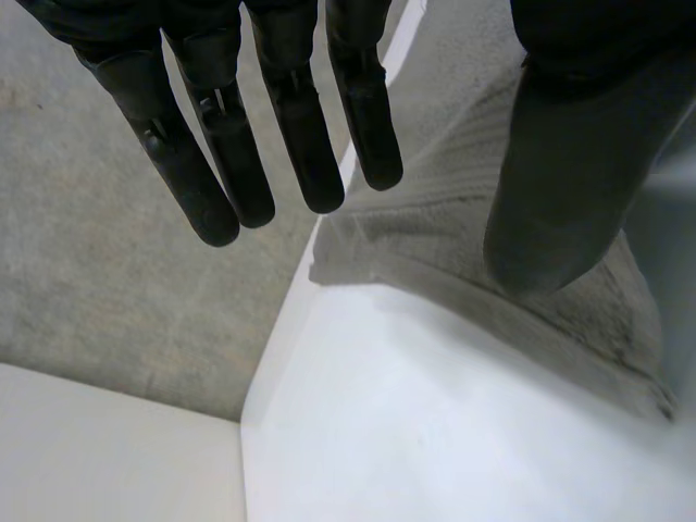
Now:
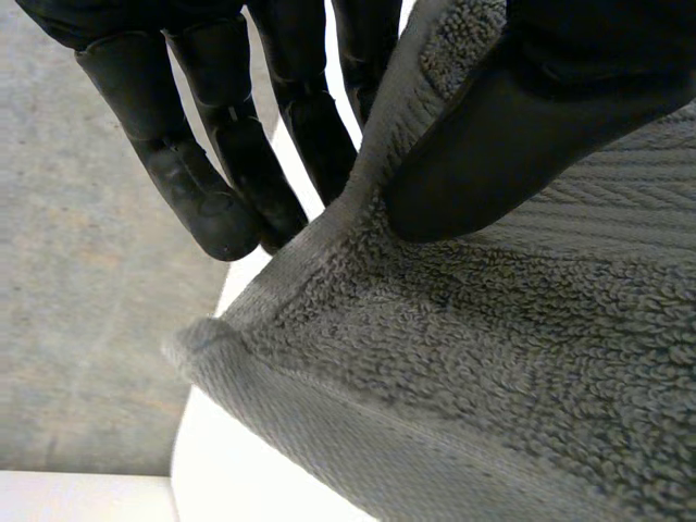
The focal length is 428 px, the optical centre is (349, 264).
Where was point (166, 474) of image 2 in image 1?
[237, 420]
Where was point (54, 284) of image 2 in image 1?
[161, 245]
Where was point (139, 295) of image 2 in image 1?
[227, 261]
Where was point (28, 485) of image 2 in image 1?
[131, 406]
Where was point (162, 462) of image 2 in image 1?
[234, 410]
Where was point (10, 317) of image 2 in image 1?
[127, 268]
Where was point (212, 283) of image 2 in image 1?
[290, 256]
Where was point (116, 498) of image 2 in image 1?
[194, 431]
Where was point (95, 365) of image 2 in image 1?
[187, 318]
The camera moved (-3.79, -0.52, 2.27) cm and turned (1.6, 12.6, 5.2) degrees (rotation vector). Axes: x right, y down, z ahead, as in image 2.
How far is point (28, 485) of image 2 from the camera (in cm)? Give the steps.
In image 1: (131, 406)
Lens distortion: small
Without the rotation = (131, 406) rotated by (-1.6, -12.6, -5.2) degrees = (9, 470)
Disparity in x = 9 - 28 = -19 px
Pixels from centre = 9 - 349 = -340 px
Depth = (focal length · move right - pixels from centre · move ahead) / disparity = (428 · (-3.79) - (-340) · 2.27) / (-19) = (-1622.12 - (-771.8)) / (-19) = -850.32 / (-19) = 44.8 cm
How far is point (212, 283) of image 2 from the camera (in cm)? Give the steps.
In image 1: (290, 256)
Lens distortion: small
Without the rotation = (290, 256) rotated by (-1.6, -12.6, -5.2) degrees = (190, 278)
Disparity in x = 190 - 212 = -22 px
Pixels from centre = 190 - 349 = -159 px
Depth = (focal length · move right - pixels from centre · move ahead) / disparity = (428 · (-3.79) - (-159) · 2.27) / (-22) = (-1622.12 - (-360.93)) / (-22) = -1261.19 / (-22) = 57.3 cm
